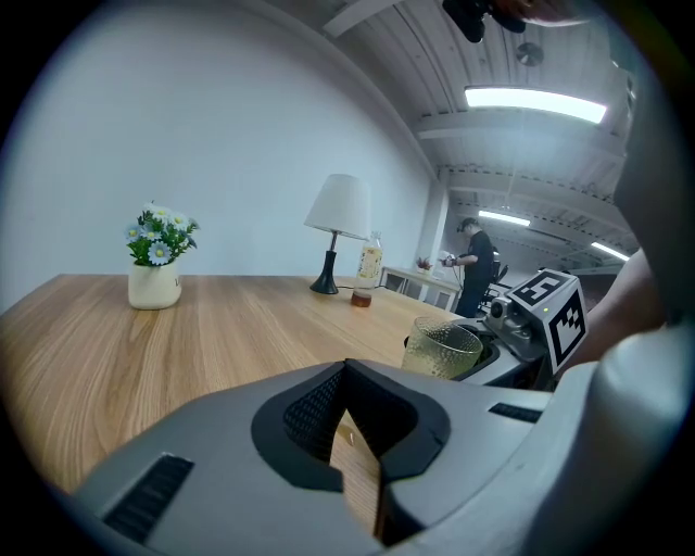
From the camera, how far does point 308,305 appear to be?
409 mm

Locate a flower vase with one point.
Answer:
(153, 286)

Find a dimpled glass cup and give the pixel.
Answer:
[443, 349]

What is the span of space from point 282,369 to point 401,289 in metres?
2.756

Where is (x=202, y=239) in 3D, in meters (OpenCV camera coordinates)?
(-0.807, -0.202, 0.733)

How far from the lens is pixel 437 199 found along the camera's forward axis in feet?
8.339

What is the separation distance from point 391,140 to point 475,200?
321.5 cm

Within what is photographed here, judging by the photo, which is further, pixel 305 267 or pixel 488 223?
pixel 488 223

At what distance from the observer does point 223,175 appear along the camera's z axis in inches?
27.53

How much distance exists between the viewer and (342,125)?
41.81 inches

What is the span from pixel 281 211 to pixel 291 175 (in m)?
0.255

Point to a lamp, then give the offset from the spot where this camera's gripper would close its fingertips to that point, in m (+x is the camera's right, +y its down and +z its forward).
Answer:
(337,216), offset (-0.033, -0.208, 0.304)

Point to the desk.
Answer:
[163,349]

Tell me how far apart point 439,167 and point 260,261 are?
3.296 metres

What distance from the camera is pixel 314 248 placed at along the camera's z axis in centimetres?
128.3

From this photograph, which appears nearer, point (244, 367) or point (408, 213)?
point (244, 367)

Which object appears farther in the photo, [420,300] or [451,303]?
[420,300]

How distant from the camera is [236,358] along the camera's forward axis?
190 millimetres

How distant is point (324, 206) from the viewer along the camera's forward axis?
42.6cm

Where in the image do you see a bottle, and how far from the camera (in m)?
(367, 272), 0.437 m

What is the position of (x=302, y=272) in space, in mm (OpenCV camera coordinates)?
(-351, -28, 1273)

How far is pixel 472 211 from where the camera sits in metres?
3.538
